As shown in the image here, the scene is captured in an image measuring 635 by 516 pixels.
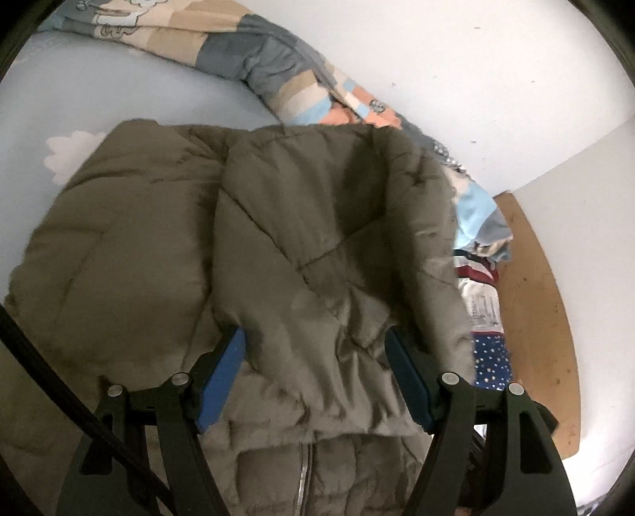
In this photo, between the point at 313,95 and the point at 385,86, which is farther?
the point at 385,86

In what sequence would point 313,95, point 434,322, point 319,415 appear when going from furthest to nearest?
point 313,95
point 319,415
point 434,322

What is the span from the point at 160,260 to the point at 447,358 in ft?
0.513

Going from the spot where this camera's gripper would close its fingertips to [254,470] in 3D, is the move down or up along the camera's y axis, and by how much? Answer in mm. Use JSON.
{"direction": "down", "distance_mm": 111}

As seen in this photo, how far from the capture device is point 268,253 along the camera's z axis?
0.128m

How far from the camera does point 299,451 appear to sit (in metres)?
0.154

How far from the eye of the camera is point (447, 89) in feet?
2.149

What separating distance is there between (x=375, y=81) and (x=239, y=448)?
1.006 m

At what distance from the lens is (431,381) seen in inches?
2.78

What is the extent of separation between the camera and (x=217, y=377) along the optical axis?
0.251 feet

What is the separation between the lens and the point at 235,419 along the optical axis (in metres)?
0.113

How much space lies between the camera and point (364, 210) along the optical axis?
0.472ft

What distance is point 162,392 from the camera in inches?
2.40

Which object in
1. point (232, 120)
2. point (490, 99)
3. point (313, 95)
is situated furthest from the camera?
point (490, 99)

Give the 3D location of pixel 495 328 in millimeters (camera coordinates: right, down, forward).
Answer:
(612, 215, 653)

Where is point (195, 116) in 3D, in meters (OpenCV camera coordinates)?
(-0.171, -0.210, 0.268)

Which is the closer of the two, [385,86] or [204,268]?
[204,268]

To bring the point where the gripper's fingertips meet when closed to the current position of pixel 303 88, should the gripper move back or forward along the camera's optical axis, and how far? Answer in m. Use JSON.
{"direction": "forward", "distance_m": 0.217}

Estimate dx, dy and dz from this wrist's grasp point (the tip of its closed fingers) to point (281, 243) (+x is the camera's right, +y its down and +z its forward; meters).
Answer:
(-0.019, -0.046, 0.001)

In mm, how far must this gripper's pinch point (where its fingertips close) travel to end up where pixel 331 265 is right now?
36

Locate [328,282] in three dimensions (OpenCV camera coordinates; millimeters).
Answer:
(6, 9, 135)

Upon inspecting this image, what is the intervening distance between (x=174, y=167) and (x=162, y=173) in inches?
0.49

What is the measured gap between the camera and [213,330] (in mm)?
117

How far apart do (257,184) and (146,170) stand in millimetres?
79

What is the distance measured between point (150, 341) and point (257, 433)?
0.090 meters

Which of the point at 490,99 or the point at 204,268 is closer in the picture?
the point at 204,268

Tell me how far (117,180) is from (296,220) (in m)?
0.118
